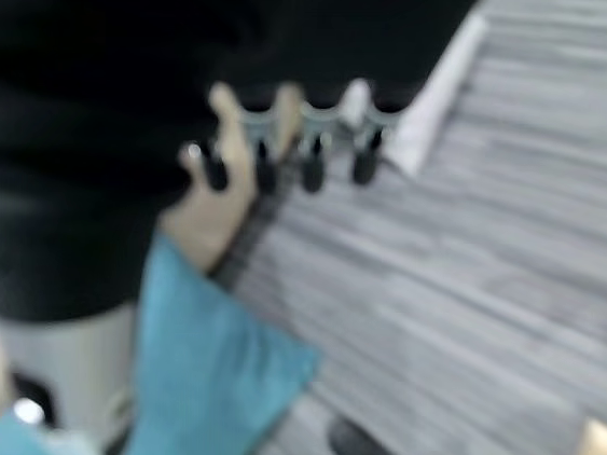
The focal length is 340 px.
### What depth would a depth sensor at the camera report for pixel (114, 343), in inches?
3.8

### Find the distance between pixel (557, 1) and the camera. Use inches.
32.7

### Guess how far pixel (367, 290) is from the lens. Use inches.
25.5

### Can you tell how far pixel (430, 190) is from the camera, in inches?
27.7

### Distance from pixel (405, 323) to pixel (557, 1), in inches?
33.4

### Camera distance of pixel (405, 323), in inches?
23.8

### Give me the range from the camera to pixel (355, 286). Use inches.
25.9

